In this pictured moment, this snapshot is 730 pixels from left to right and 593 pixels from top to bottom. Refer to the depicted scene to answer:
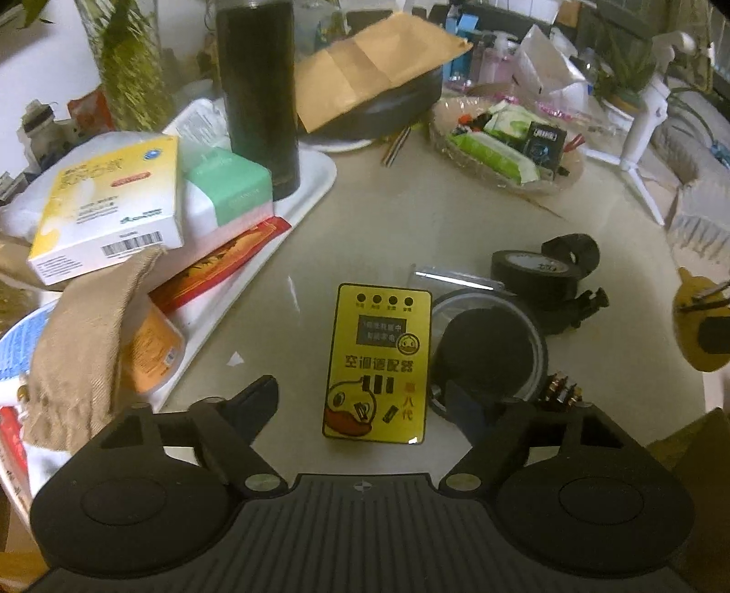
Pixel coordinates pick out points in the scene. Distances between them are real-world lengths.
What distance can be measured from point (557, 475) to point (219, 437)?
0.080 meters

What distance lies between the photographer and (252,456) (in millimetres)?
69

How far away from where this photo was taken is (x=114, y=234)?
0.158 metres

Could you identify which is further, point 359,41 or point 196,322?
point 359,41

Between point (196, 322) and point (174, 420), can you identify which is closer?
point (174, 420)

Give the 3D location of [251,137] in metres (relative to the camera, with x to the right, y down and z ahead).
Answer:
(-0.094, -0.143, 0.256)

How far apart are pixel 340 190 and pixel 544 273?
212mm

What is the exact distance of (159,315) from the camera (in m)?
0.181

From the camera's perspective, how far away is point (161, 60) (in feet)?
0.743

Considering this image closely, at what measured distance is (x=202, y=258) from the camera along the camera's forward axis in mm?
254

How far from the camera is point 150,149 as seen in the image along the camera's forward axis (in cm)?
19.8

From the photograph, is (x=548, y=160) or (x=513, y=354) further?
(x=548, y=160)

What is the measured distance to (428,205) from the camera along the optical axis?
32.3 cm

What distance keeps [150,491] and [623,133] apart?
0.809 meters

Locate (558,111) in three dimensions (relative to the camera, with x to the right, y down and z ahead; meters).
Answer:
(0.357, -0.347, 0.464)

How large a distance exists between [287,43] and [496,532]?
30.9cm

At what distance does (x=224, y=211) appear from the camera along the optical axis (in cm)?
23.4
